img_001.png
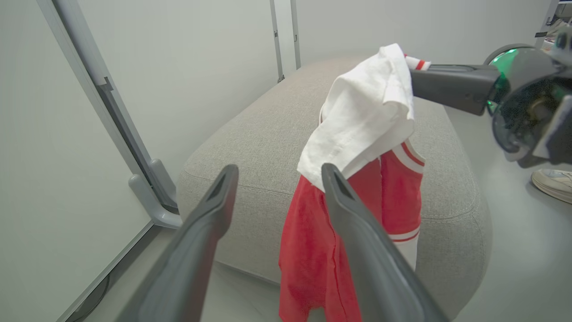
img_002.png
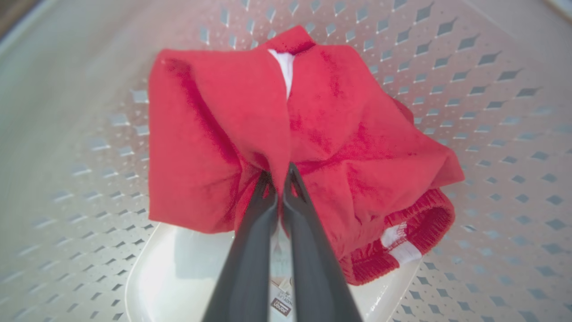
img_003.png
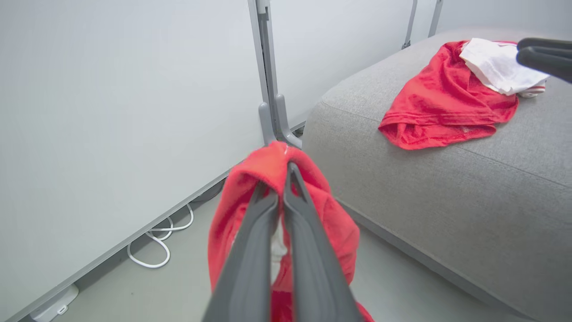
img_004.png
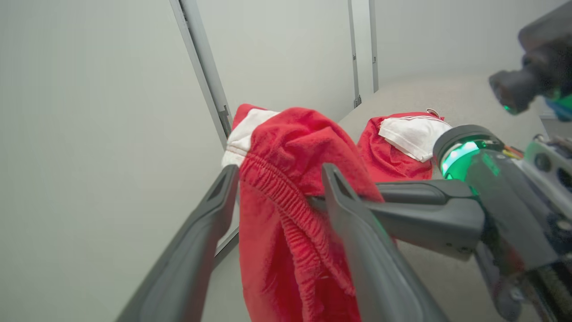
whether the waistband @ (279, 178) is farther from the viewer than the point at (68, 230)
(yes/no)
No

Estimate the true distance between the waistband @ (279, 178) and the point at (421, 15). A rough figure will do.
Taking depth into account, the waistband @ (279, 178) and the point at (421, 15) are 132 cm apart.

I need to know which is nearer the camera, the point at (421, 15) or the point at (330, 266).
Between the point at (330, 266) and the point at (421, 15), the nearer to the camera turns out to be the point at (330, 266).

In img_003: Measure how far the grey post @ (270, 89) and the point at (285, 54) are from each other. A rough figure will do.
In the real scene, the grey post @ (270, 89) and the point at (285, 54) are separated by 12 cm, point to point.

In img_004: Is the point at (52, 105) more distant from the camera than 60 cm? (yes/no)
No

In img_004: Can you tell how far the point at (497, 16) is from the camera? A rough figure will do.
The camera is separated from the point at (497, 16) by 85 cm.

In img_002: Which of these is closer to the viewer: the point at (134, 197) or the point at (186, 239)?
Of the two, the point at (134, 197) and the point at (186, 239), the one nearest the camera is the point at (134, 197).

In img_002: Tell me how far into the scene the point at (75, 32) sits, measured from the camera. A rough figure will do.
The estimated depth of the point at (75, 32) from the camera is 6 cm.

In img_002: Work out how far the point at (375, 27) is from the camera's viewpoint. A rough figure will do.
Measured from the camera, the point at (375, 27) is 11 cm away.

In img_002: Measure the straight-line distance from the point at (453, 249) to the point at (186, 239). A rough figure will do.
The distance of the point at (453, 249) from the point at (186, 239) is about 21 cm.

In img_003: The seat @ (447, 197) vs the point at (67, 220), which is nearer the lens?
Depth-wise, of the seat @ (447, 197) and the point at (67, 220), the nearer is the seat @ (447, 197).

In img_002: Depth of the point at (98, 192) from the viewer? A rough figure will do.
The range from the camera to the point at (98, 192) is 11 cm.

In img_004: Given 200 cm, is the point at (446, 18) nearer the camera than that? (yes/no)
Yes

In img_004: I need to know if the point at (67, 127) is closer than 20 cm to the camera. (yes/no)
No

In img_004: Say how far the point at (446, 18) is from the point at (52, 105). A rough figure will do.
The estimated distance from the point at (52, 105) to the point at (446, 18) is 142 cm.

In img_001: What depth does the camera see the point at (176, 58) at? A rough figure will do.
The point at (176, 58) lies at roughly 71 cm from the camera.

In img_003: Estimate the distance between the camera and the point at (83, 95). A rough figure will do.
The distance from the camera to the point at (83, 95) is 39 cm.

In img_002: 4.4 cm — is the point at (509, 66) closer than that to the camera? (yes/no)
No

